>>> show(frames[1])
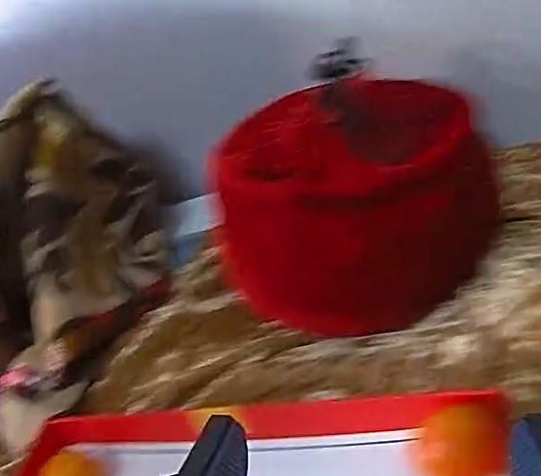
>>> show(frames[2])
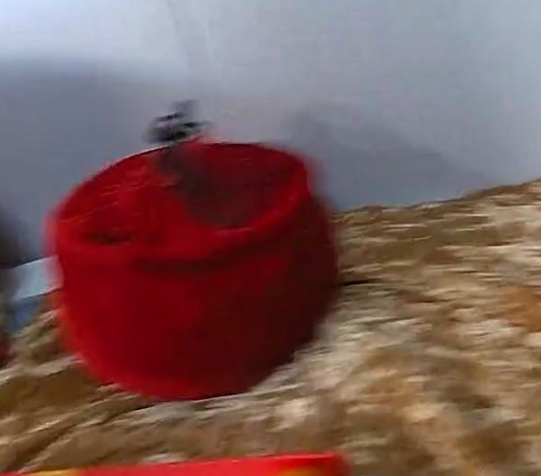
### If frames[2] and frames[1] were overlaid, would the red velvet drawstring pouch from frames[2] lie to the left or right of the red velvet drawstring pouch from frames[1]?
left

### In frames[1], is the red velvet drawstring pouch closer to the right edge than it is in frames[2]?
yes

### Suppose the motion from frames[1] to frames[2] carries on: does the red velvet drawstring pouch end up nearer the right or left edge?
left

